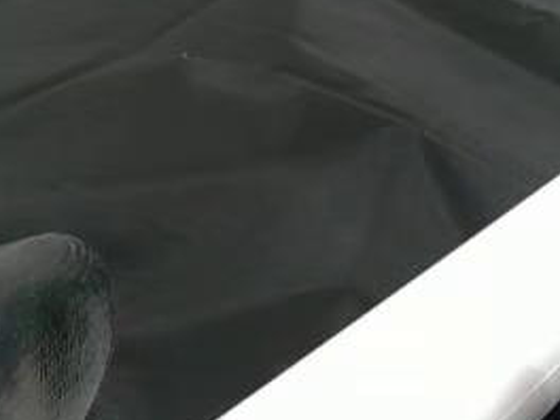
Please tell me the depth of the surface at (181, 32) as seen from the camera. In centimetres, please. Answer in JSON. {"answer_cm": 32.3}
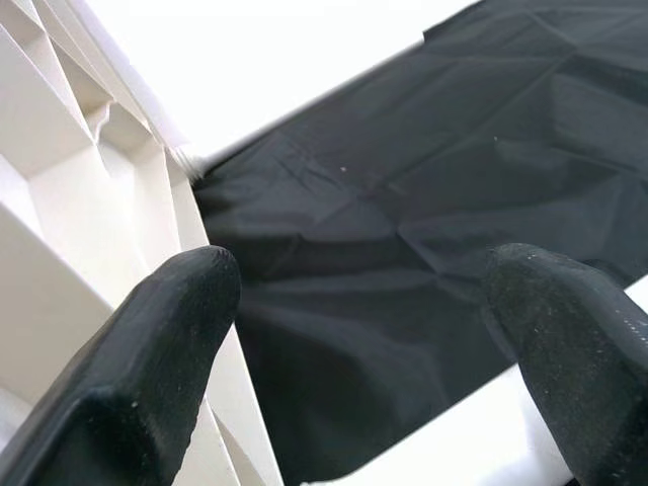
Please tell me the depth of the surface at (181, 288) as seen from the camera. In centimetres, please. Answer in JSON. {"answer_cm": 7.3}
